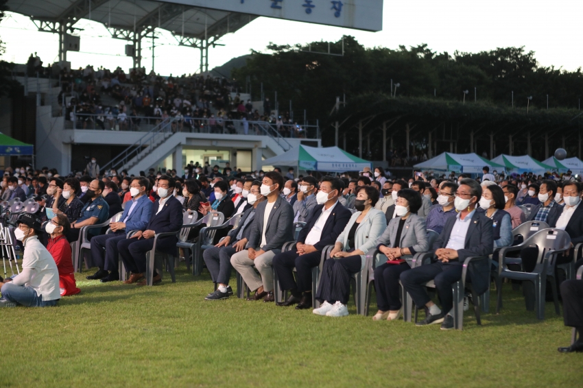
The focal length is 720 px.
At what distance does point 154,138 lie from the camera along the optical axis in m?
31.2

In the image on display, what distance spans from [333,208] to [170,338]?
2712mm

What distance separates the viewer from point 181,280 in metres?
10.3

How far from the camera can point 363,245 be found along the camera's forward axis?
7.71 metres

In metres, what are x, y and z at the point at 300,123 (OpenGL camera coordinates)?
(0.46, 3.81, -38.62)

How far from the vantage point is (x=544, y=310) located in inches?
305

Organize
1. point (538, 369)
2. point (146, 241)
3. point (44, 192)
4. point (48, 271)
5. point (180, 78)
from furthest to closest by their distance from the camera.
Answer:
point (180, 78), point (44, 192), point (146, 241), point (48, 271), point (538, 369)

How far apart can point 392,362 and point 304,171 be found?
2588cm

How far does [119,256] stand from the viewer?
402 inches

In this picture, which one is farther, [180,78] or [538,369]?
[180,78]

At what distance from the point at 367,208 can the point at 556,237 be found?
7.10ft

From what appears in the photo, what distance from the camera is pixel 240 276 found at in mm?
8805

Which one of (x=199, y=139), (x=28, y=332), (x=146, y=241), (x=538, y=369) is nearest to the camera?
(x=538, y=369)

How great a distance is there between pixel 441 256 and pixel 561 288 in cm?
134

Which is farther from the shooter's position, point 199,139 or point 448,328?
point 199,139

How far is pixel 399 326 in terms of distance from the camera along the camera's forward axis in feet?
22.9

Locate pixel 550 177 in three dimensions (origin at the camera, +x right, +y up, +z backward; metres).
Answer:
(11.99, 0.75, -33.31)

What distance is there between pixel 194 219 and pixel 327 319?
4.49 m

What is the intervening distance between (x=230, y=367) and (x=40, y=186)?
13160 mm

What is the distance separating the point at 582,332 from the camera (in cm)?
590

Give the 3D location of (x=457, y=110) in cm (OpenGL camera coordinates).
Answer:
(1078, 547, -4681)

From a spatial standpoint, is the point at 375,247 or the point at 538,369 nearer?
the point at 538,369

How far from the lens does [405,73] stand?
176 feet
